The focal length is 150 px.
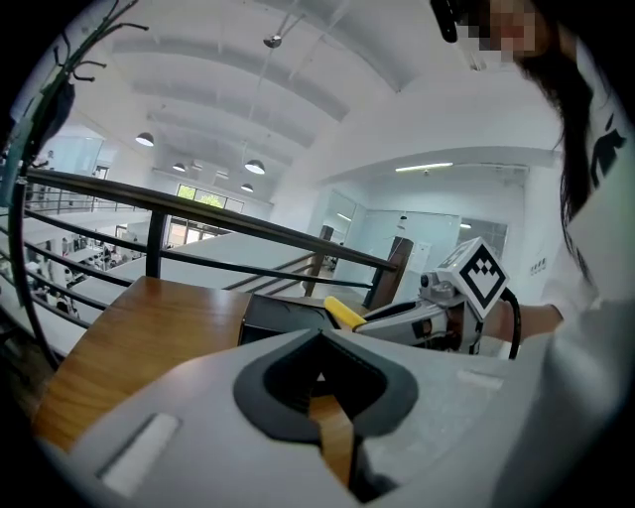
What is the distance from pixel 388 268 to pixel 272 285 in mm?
1713

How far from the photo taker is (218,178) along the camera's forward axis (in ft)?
15.100

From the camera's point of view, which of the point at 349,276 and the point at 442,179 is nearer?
the point at 442,179

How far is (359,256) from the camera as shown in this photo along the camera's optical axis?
102.6 cm

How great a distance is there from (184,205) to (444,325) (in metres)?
0.773

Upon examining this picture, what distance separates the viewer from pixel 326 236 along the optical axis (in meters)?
2.392

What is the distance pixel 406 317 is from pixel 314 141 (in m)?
4.505

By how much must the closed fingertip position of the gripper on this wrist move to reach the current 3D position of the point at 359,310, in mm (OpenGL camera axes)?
(206, -241, -651)

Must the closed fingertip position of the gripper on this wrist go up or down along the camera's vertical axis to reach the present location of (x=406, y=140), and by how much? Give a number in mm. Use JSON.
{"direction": "up", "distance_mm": 1393}

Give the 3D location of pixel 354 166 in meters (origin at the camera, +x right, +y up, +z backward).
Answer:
(0.529, 1.351, -2.039)

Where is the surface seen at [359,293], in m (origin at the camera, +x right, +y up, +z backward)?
(1.001, -0.954, -3.621)

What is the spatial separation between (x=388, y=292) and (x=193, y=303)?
142.5cm

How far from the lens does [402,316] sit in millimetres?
153

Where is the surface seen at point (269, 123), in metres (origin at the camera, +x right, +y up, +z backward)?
(-1.238, 3.250, -2.875)

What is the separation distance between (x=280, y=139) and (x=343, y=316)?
471.2cm

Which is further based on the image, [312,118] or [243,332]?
[312,118]

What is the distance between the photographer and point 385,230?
3539mm

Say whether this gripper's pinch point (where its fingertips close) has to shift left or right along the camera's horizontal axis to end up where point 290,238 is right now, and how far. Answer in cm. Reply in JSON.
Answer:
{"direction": "left", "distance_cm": 14.6}

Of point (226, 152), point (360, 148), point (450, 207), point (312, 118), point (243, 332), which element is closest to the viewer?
point (243, 332)

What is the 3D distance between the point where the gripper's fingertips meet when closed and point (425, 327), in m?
0.107

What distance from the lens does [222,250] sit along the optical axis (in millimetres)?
1750

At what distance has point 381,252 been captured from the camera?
139.40 inches

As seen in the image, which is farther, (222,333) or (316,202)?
(316,202)

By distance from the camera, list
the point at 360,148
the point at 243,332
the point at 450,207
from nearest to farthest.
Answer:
the point at 243,332, the point at 360,148, the point at 450,207

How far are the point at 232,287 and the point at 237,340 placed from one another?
1.901 meters

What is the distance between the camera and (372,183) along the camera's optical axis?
385.4 cm

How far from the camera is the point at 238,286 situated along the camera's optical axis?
6.336 ft
